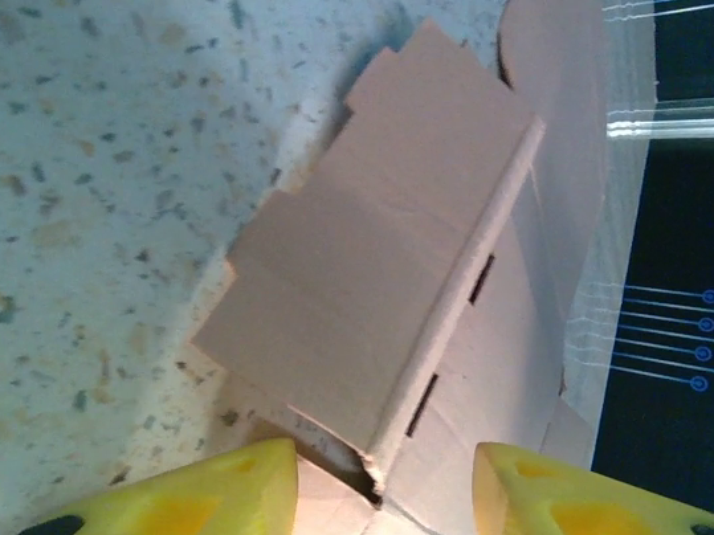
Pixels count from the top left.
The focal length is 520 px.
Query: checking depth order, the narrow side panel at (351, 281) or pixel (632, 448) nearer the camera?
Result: the narrow side panel at (351, 281)
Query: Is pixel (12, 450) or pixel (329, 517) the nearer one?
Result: pixel (12, 450)
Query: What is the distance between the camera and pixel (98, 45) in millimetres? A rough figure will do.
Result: 73 mm
